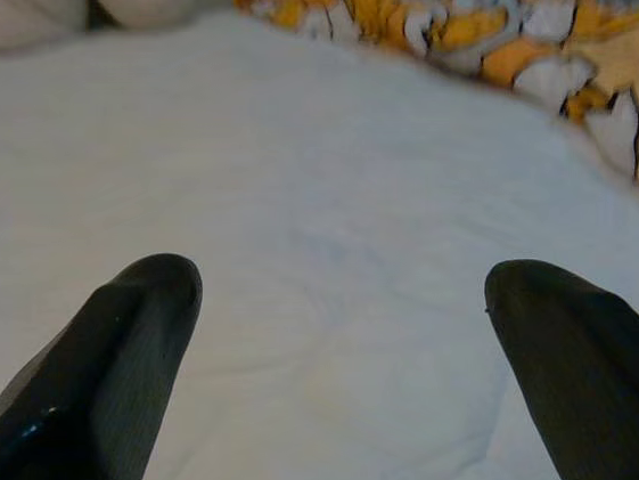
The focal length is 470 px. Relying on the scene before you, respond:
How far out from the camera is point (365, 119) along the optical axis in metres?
0.599

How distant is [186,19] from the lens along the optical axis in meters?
1.011

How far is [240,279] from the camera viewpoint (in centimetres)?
36.2

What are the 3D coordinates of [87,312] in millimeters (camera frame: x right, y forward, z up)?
(-36, 72, -11)

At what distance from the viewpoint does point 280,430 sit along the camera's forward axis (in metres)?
0.264

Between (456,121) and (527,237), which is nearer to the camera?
(527,237)

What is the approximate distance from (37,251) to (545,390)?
420 millimetres

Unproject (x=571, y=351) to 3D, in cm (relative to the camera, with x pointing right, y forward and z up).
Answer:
(4.0, 7.5, -1.8)

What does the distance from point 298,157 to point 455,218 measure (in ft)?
0.620

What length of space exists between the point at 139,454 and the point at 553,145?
22.17 inches

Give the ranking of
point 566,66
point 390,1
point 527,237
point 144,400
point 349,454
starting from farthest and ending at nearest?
point 390,1 → point 566,66 → point 527,237 → point 349,454 → point 144,400

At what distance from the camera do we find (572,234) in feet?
1.319

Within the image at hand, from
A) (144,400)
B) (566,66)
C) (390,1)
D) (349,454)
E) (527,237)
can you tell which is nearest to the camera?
(144,400)

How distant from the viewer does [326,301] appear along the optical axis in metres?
0.342

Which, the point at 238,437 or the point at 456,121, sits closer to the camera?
the point at 238,437

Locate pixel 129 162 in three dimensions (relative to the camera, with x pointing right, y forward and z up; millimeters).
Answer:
(-214, 518, 87)

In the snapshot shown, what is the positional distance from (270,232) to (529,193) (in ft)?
0.827

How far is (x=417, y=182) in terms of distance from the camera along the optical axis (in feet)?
1.549

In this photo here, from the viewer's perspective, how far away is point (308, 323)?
326 millimetres

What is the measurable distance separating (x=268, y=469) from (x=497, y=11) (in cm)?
71.6

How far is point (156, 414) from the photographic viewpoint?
83mm

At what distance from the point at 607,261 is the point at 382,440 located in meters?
0.244
